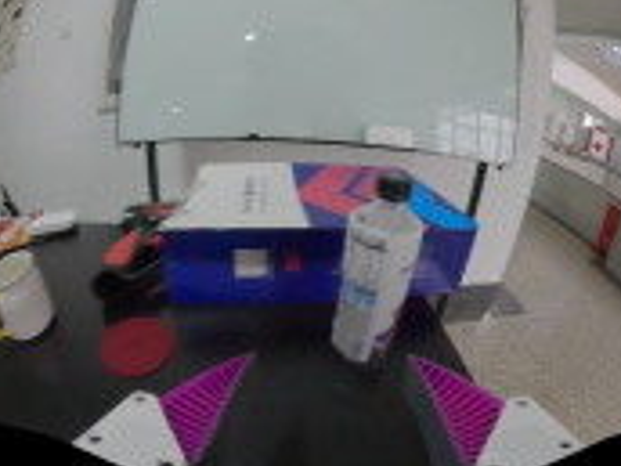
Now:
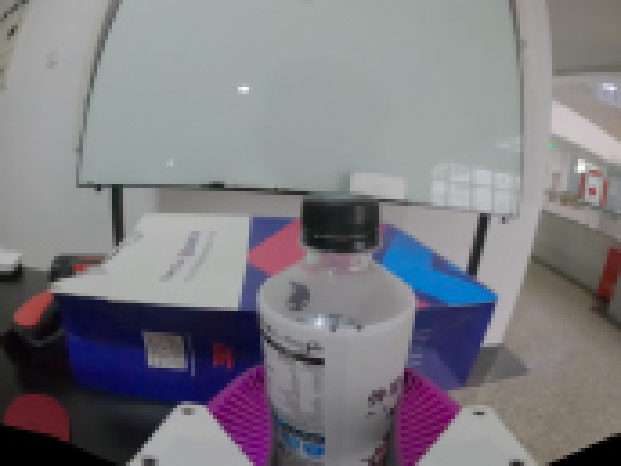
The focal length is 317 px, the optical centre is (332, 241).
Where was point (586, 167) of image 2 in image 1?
[593, 123]
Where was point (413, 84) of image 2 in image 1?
[421, 48]
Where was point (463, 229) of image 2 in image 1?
[464, 175]
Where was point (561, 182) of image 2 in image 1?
[567, 133]
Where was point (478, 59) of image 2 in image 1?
[480, 26]
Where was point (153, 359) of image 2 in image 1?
[240, 271]
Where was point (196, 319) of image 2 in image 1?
[278, 237]
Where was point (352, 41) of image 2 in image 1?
[366, 10]
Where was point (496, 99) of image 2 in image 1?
[495, 62]
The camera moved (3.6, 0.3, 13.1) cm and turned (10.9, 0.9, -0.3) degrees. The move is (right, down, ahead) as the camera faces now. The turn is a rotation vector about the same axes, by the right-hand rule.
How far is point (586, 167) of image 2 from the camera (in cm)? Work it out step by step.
In image 1: (593, 123)
Lens distortion: too large to triangulate
Depth by eye ≈ 376.4 cm
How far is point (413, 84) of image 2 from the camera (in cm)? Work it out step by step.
In image 1: (421, 48)
Lens distortion: too large to triangulate
Depth by eye ≈ 70.1 cm
